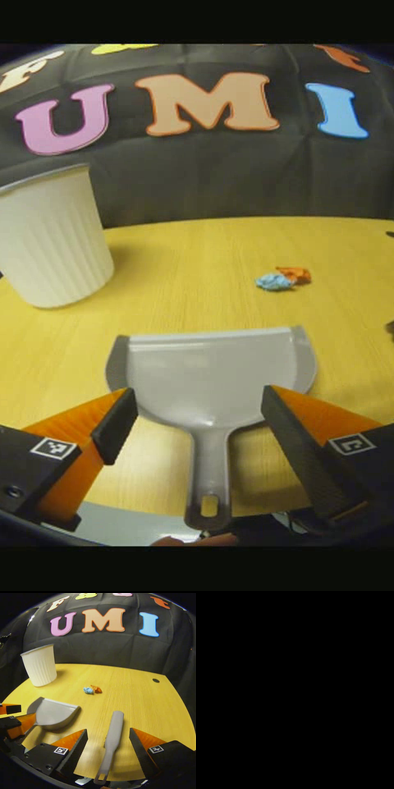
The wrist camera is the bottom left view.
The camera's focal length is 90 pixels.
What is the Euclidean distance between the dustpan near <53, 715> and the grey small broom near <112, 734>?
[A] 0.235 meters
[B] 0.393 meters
A
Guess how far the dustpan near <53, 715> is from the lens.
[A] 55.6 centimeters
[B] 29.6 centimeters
B
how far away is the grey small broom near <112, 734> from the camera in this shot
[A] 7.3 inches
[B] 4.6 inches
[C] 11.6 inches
A
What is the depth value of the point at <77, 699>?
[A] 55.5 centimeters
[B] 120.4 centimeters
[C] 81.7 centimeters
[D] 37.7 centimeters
D
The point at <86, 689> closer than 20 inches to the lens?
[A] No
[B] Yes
B
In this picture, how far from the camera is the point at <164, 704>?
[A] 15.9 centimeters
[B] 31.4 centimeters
B
